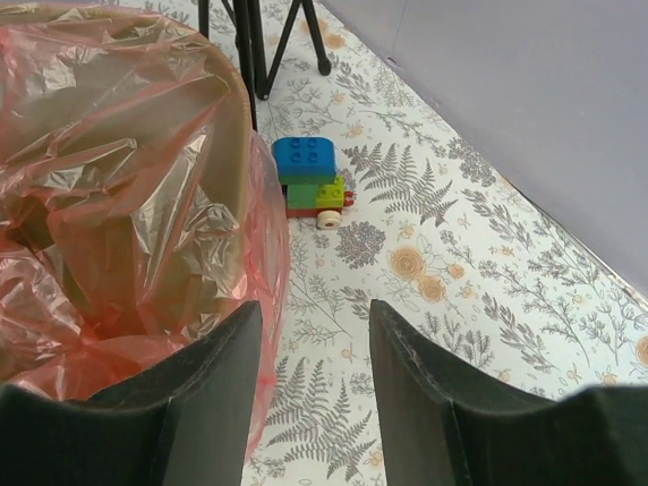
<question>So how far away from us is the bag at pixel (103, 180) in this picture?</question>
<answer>I'd estimate 22cm.</answer>
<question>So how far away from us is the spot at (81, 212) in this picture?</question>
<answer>I'd estimate 22cm.</answer>
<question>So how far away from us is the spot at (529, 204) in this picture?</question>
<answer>I'd estimate 56cm.</answer>
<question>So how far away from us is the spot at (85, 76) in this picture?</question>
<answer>I'd estimate 24cm.</answer>
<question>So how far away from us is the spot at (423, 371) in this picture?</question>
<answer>I'd estimate 9cm.</answer>
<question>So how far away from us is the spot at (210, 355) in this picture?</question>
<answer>I'd estimate 10cm.</answer>
